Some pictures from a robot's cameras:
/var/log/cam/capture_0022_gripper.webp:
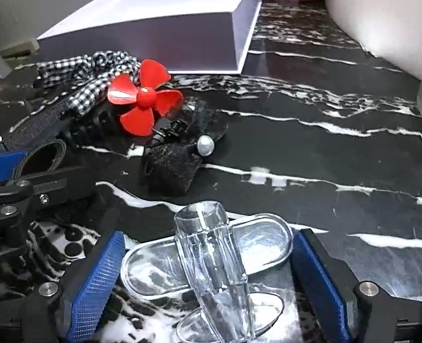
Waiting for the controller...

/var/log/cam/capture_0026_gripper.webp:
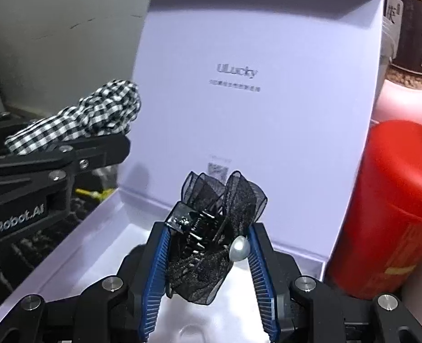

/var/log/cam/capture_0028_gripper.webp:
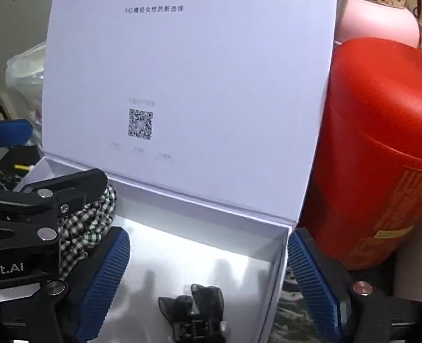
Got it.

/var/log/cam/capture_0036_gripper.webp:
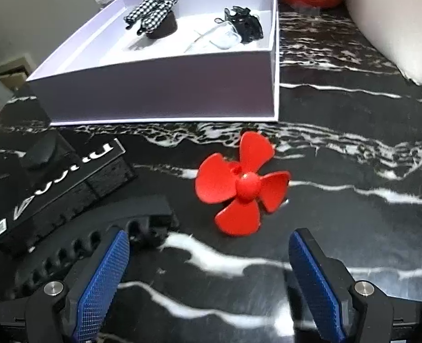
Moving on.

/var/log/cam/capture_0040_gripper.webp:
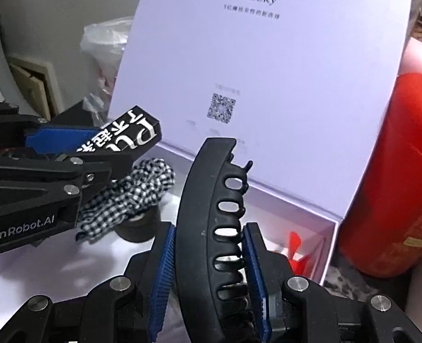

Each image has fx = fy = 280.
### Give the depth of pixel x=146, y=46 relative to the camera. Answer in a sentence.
Measured from the camera, pixel x=146, y=46 is 223 mm away.

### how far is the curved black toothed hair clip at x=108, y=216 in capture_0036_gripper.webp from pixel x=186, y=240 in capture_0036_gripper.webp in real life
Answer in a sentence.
The straight-line distance between pixel x=186, y=240 in capture_0036_gripper.webp and the curved black toothed hair clip at x=108, y=216 in capture_0036_gripper.webp is 46 mm.

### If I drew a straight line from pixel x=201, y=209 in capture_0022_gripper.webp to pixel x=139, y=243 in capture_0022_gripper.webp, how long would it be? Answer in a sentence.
The direct distance between pixel x=201, y=209 in capture_0022_gripper.webp and pixel x=139, y=243 in capture_0022_gripper.webp works out to 51 mm.

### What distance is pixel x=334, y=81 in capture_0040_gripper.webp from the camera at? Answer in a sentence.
The estimated depth of pixel x=334, y=81 in capture_0040_gripper.webp from the camera is 166 mm.

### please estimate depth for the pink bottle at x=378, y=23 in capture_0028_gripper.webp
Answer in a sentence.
The pink bottle at x=378, y=23 in capture_0028_gripper.webp lies at roughly 157 mm from the camera.

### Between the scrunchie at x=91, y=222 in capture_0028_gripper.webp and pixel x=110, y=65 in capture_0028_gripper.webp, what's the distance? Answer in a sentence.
The real-world distance between the scrunchie at x=91, y=222 in capture_0028_gripper.webp and pixel x=110, y=65 in capture_0028_gripper.webp is approximately 112 mm.

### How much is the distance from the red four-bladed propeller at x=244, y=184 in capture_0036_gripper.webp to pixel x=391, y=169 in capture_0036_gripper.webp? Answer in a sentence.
The red four-bladed propeller at x=244, y=184 in capture_0036_gripper.webp and pixel x=391, y=169 in capture_0036_gripper.webp are 102 mm apart.

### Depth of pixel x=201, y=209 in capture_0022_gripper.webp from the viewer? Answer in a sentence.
Pixel x=201, y=209 in capture_0022_gripper.webp has a depth from the camera of 111 mm.

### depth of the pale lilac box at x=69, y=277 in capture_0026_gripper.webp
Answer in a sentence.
The estimated depth of the pale lilac box at x=69, y=277 in capture_0026_gripper.webp from the camera is 245 mm.

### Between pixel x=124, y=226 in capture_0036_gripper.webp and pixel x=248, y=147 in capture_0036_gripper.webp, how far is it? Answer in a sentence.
A straight line from pixel x=248, y=147 in capture_0036_gripper.webp to pixel x=124, y=226 in capture_0036_gripper.webp would be 79 mm long.

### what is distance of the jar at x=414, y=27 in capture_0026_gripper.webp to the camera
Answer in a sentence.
The depth at the jar at x=414, y=27 in capture_0026_gripper.webp is 177 mm.

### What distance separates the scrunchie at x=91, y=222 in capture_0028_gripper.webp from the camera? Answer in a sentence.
Looking through the camera, the scrunchie at x=91, y=222 in capture_0028_gripper.webp is about 185 mm away.

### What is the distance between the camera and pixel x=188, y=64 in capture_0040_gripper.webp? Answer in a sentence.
The camera sees pixel x=188, y=64 in capture_0040_gripper.webp at a depth of 208 mm.

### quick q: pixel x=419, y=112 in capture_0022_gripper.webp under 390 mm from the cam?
yes

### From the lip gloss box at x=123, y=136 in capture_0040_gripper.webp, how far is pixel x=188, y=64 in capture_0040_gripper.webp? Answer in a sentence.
The direct distance between the lip gloss box at x=123, y=136 in capture_0040_gripper.webp and pixel x=188, y=64 in capture_0040_gripper.webp works out to 81 mm.

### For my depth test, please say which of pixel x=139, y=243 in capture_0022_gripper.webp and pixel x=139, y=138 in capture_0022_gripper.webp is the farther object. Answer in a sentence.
Comparing pixel x=139, y=243 in capture_0022_gripper.webp with pixel x=139, y=138 in capture_0022_gripper.webp, the object at greater depth is pixel x=139, y=138 in capture_0022_gripper.webp.

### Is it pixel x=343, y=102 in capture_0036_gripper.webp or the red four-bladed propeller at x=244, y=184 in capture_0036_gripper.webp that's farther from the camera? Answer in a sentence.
Out of pixel x=343, y=102 in capture_0036_gripper.webp and the red four-bladed propeller at x=244, y=184 in capture_0036_gripper.webp, the one further from the camera is pixel x=343, y=102 in capture_0036_gripper.webp.

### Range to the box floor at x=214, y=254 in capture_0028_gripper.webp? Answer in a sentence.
The box floor at x=214, y=254 in capture_0028_gripper.webp lies at roughly 215 mm from the camera.

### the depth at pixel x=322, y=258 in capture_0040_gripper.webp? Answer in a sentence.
Pixel x=322, y=258 in capture_0040_gripper.webp is at a depth of 174 mm.

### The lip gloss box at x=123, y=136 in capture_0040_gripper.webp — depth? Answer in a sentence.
From where the picture was taken, the lip gloss box at x=123, y=136 in capture_0040_gripper.webp is about 175 mm away.

